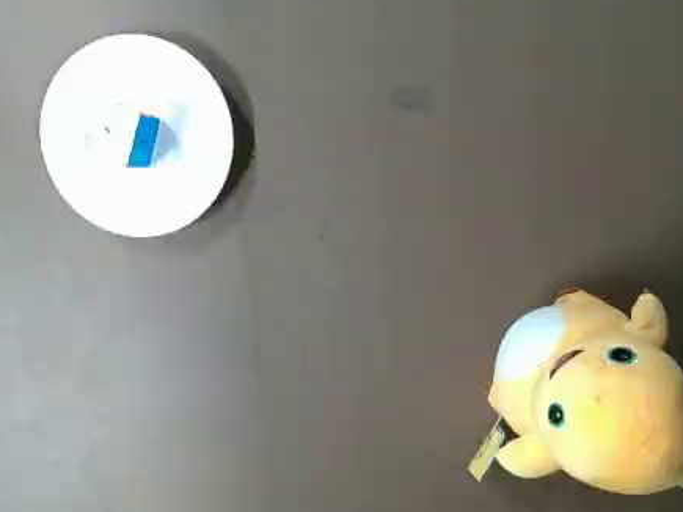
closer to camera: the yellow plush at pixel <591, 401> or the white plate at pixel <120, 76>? The yellow plush.
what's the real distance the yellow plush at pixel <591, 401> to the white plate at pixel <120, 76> 50.3 centimeters.
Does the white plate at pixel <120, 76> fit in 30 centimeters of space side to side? Yes.
